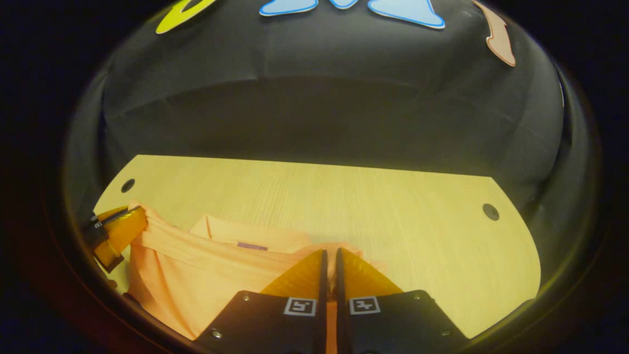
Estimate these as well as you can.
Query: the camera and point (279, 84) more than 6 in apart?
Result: Yes
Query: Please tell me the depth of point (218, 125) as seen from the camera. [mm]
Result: 328
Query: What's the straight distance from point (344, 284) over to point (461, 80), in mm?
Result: 422
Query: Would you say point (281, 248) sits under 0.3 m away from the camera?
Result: Yes
